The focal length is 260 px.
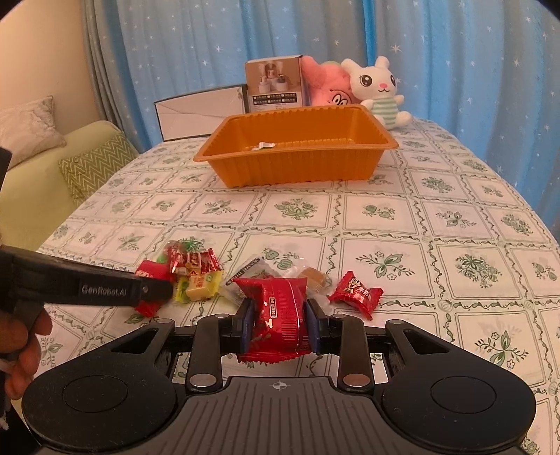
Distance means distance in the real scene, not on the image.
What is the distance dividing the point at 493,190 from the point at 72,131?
6.177ft

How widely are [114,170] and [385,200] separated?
4.148 ft

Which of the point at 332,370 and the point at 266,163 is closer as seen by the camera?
the point at 332,370

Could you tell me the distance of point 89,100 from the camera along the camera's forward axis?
117.4cm

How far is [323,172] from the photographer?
34.7 cm

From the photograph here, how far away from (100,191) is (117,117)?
1171 millimetres

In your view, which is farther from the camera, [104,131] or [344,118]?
[104,131]

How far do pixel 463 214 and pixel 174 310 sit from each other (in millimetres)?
342

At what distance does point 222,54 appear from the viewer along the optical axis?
0.811 m

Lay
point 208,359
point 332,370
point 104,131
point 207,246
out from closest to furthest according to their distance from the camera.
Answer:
point 208,359 < point 332,370 < point 207,246 < point 104,131

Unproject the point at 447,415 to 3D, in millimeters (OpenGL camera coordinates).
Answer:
(36, -38, -38)

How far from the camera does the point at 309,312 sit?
4.65 inches

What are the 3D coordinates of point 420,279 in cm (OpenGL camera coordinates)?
(12.5, -3.3, -20.6)

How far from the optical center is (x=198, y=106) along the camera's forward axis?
598 millimetres

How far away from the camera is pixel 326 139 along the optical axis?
476mm

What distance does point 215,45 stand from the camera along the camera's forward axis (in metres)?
0.788

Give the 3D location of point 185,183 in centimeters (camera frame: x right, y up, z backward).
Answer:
(-16.1, 10.1, -42.2)

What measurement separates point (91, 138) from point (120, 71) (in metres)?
0.423

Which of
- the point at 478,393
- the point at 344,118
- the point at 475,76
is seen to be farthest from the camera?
the point at 475,76

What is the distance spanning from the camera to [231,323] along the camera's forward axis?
0.324ft

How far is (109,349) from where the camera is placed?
0.204ft

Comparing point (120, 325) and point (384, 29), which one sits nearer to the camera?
point (120, 325)

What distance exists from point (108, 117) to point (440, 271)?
1.821 meters
